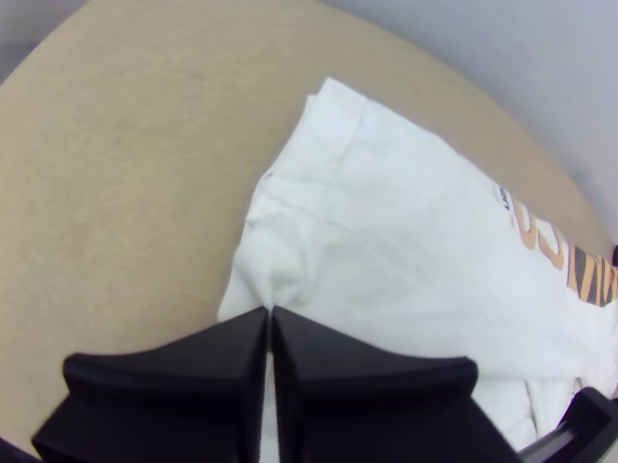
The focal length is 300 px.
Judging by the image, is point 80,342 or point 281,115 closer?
point 80,342

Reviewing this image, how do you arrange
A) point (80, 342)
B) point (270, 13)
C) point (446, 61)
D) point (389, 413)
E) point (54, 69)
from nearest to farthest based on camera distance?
point (389, 413)
point (80, 342)
point (54, 69)
point (270, 13)
point (446, 61)

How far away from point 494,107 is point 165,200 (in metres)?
0.40

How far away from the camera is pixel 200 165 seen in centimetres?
15.7

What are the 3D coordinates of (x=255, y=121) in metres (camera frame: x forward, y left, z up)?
(0.178, 0.033, 0.071)

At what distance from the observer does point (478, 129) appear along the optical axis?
0.27m

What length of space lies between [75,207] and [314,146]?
5.81 inches

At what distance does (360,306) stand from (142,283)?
0.12 m

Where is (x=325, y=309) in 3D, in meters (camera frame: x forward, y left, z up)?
(0.151, -0.009, -0.040)

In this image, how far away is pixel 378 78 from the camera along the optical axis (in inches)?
9.32

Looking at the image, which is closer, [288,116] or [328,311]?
[328,311]

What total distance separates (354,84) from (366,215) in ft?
0.40

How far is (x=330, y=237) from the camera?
163 mm

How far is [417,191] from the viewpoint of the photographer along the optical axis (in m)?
0.19

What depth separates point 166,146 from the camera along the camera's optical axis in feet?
0.51

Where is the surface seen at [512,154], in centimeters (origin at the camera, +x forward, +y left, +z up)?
(28.6, -24.9, 9.1)

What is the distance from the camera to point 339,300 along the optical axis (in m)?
0.16

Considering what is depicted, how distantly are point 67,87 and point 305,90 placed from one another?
18.2 centimetres

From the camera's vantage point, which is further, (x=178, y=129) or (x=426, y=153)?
(x=426, y=153)

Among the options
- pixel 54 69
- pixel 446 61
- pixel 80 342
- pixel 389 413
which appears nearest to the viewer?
pixel 389 413

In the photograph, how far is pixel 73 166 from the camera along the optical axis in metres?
0.13

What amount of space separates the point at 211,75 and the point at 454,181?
0.637ft

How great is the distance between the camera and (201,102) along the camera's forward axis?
0.561 feet
